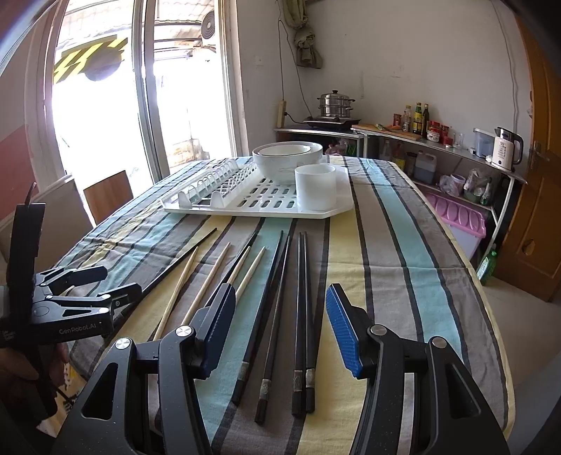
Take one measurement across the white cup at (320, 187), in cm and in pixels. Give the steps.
True size ≈ 6.5 cm
Edge pixels: (296, 189), (336, 186)
Size in pixels = sqrt((336 - 296)^2 + (189 - 186)^2) = 40 px
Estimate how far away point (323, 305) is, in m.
0.206
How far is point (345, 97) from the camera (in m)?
1.307
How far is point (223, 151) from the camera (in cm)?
165.1
